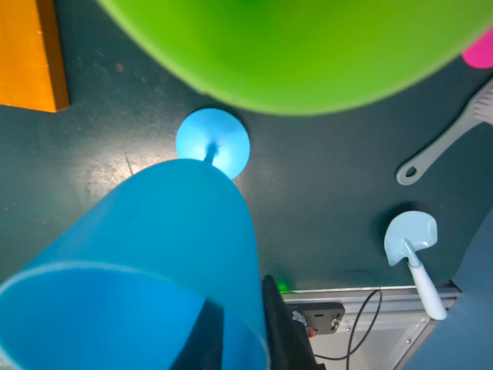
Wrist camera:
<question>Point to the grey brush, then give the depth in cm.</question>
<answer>(x=467, y=125), 22.8cm</answer>
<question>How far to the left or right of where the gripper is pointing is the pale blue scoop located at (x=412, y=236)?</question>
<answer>Right: 24.2cm</answer>
